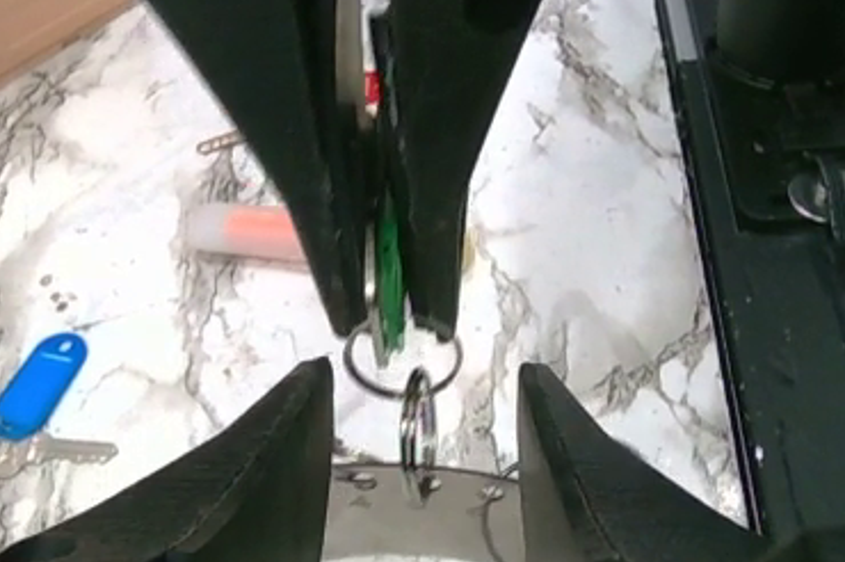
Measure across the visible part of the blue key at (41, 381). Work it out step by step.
Real span ≈ 4.8 cm
Edge pixels: (3, 438), (73, 334)
Apparent span = √((73 - 3)² + (438 - 334)²) = 125 px
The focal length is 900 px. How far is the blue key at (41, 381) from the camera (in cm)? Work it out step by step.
Distance = focal length × real span / apparent span = 900 × 4.8 / 125 = 34.6 cm
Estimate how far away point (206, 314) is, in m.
0.360
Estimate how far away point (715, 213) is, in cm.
36.6
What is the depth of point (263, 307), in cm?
35.9
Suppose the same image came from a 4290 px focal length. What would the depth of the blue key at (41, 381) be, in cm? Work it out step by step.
Distance = focal length × real span / apparent span = 4290 × 4.8 / 125 = 164.7 cm
